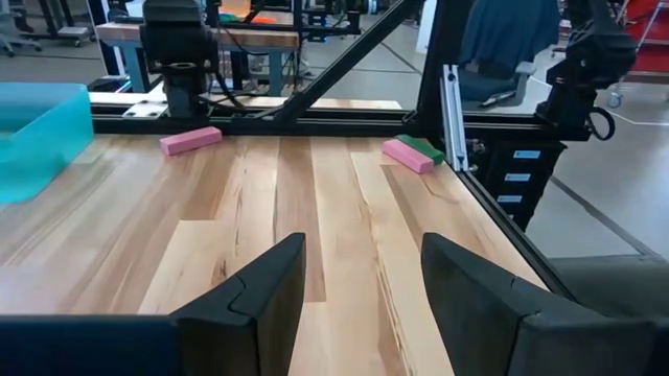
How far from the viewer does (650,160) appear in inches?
105.04

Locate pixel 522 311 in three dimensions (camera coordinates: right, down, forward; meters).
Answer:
(0.033, 0.022, 0.061)

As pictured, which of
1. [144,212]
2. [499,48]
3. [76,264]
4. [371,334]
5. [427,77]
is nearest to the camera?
[371,334]

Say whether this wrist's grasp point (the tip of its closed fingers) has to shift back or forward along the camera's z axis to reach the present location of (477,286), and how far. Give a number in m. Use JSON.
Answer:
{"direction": "back", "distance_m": 0.037}

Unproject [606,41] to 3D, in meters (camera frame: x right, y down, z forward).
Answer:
(0.380, -0.210, 0.471)

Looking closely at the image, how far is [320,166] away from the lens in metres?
0.429

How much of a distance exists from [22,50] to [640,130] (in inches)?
266.84

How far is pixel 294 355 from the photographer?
0.213 metres

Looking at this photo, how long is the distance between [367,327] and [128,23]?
1.639 meters

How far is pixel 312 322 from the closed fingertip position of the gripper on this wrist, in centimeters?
14.7

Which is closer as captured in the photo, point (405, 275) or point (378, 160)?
point (405, 275)

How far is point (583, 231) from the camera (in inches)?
71.53

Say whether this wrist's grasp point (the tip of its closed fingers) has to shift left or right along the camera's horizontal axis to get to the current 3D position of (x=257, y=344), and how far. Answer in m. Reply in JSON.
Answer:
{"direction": "left", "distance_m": 0.024}

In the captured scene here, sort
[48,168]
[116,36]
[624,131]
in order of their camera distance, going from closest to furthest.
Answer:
[48,168]
[116,36]
[624,131]

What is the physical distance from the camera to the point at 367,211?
35.3 cm

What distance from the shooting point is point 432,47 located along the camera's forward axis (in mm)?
466

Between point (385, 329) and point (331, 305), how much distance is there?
0.042 m

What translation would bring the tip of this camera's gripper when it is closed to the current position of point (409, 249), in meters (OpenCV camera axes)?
(0.056, 0.034, 0.197)

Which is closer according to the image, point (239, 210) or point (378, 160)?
point (239, 210)

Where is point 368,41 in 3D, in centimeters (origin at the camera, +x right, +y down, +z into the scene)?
(4.3, -20.1, 45.4)

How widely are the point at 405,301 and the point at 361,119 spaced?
1.167ft

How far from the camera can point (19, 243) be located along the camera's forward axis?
0.280 m

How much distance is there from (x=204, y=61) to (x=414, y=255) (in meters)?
0.365

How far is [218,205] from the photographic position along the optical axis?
0.346m

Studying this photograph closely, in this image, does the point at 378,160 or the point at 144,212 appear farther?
the point at 378,160

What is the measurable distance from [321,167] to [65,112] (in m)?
0.304

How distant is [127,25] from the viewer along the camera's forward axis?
134.5 cm
